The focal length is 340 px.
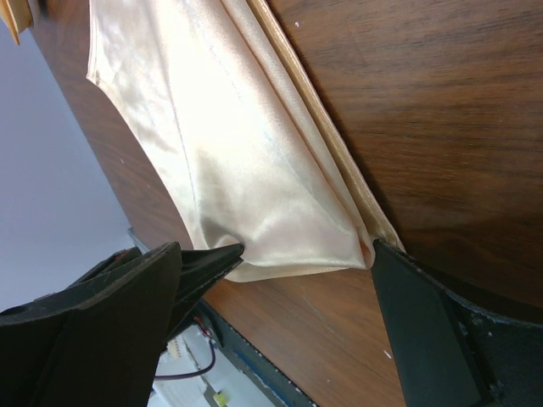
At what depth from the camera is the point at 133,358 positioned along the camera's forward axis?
0.333 feet

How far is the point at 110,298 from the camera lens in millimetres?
88

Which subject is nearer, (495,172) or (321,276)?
(495,172)

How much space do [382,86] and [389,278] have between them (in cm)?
7.0

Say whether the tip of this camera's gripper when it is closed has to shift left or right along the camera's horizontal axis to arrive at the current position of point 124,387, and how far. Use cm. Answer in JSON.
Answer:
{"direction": "left", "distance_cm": 4.3}

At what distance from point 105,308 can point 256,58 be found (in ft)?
0.377

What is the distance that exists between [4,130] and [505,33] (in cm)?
74.4

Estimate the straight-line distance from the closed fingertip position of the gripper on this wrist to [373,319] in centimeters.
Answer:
7.7

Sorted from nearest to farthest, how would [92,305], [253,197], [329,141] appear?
1. [92,305]
2. [329,141]
3. [253,197]

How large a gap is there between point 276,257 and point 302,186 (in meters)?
0.071

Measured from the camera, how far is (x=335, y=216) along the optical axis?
149mm

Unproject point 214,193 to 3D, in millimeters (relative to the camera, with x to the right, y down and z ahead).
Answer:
(-46, -11, 241)

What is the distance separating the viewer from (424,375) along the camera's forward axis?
0.097 m

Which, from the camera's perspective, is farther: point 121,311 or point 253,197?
point 253,197

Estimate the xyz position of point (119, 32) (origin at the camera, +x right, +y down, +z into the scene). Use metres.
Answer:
(-0.119, -0.132, 0.248)

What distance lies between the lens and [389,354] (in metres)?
0.188

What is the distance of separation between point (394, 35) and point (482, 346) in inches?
3.47

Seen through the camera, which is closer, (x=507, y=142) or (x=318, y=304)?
(x=507, y=142)

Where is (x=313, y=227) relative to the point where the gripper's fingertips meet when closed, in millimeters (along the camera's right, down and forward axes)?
(19, -8, 20)

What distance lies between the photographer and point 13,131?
1.939 feet

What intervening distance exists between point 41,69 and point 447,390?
74.5 centimetres

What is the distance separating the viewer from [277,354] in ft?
1.164

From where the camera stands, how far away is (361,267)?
0.157m

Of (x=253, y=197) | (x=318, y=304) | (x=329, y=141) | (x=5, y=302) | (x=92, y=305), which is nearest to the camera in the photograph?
(x=92, y=305)

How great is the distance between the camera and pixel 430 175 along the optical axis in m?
0.115

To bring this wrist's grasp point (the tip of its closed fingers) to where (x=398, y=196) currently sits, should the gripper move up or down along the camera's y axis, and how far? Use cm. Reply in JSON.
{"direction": "up", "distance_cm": 2.3}

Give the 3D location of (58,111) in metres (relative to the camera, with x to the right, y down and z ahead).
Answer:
(-0.413, -0.183, 0.621)
